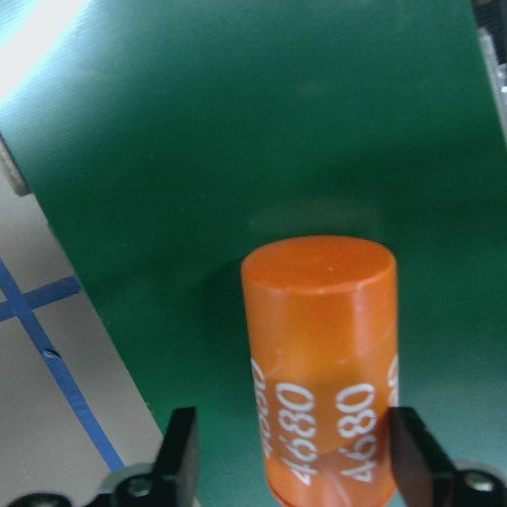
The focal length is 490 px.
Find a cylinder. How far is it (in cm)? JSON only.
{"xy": [323, 349], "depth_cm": 13.2}
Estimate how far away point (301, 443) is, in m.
0.144
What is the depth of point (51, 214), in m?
0.169
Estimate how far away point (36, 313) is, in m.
0.270
